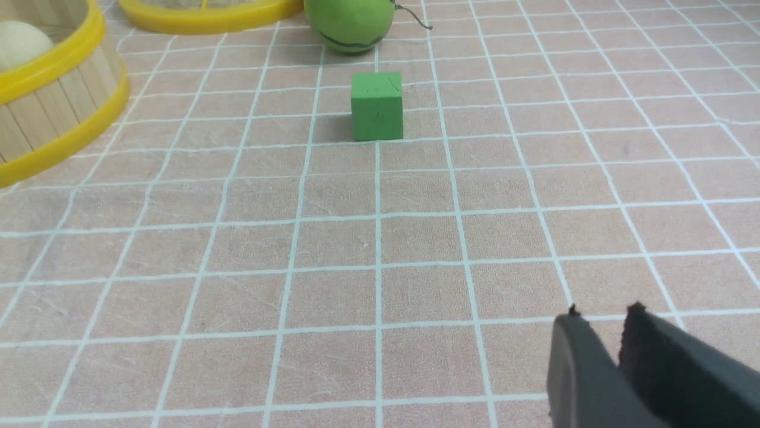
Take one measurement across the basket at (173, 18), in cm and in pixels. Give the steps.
Actual span ≈ 16.0 cm
Opposite edges: (127, 17), (289, 17)
Apparent span = 289 - 127 = 162 px
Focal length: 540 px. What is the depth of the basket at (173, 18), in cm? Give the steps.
Depth = focal length * actual span / apparent span = 540 * 16.0 / 162 = 53.3 cm
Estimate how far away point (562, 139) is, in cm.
37.3
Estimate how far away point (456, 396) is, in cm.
23.8
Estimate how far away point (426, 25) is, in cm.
51.3
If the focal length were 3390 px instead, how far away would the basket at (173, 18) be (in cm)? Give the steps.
Depth = focal length * actual span / apparent span = 3390 * 16.0 / 162 = 334.8 cm
